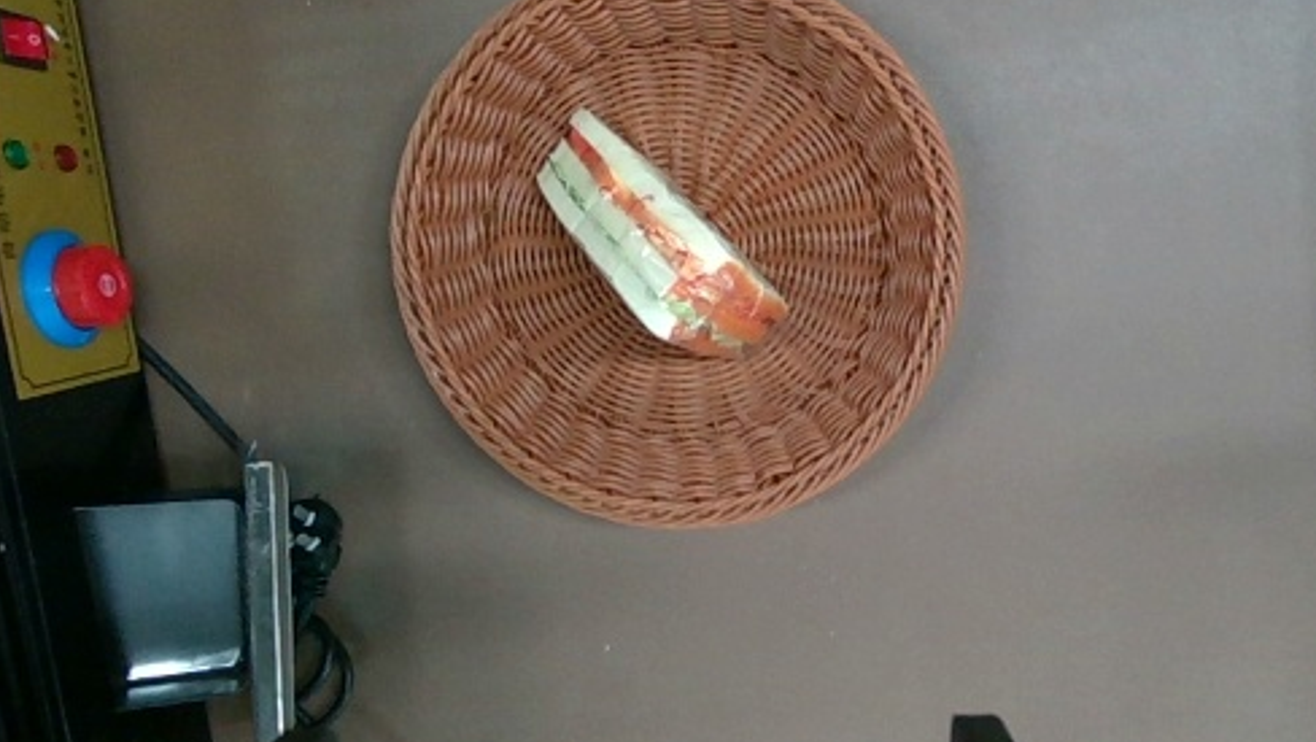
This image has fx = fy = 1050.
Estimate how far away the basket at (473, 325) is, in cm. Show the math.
Physical size ≈ 29.3 cm
Edge pixels: (392, 241), (964, 241)
Size in the image = 964 - 392 = 572 px
Depth = focal length * physical size / size in the image = 1050 * 29.3 / 572 = 53.8 cm
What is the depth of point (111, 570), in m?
0.516
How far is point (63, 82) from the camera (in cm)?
52.5
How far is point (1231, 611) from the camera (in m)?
0.634
